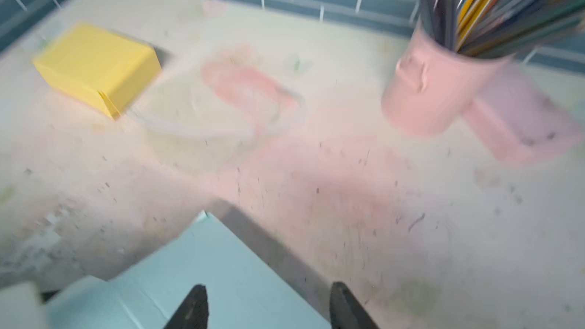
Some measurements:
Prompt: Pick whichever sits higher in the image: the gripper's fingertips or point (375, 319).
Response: the gripper's fingertips

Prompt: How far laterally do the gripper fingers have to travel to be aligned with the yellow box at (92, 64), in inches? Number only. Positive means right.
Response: -9.9

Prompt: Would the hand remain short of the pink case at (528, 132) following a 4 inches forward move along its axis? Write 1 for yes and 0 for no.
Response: 1

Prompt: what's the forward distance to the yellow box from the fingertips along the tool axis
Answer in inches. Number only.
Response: 13.0

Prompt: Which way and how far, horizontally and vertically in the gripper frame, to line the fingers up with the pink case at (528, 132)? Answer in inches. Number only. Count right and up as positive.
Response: 12.3, -0.9

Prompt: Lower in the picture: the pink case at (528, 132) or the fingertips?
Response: the fingertips

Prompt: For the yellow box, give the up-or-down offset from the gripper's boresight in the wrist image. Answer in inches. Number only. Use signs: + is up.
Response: 1.3

